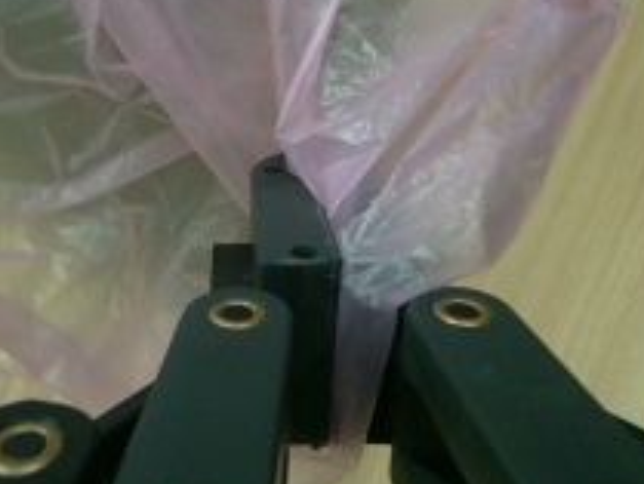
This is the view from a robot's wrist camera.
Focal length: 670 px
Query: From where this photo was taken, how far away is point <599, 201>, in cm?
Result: ~24.1 centimetres.
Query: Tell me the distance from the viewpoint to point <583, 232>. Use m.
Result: ~0.236 metres.
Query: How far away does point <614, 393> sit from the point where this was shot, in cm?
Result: ~20.7 centimetres.
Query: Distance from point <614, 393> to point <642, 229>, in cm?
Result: ~5.8 centimetres.
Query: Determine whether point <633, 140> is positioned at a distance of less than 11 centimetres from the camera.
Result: No.
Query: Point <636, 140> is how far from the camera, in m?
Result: ~0.251 metres.
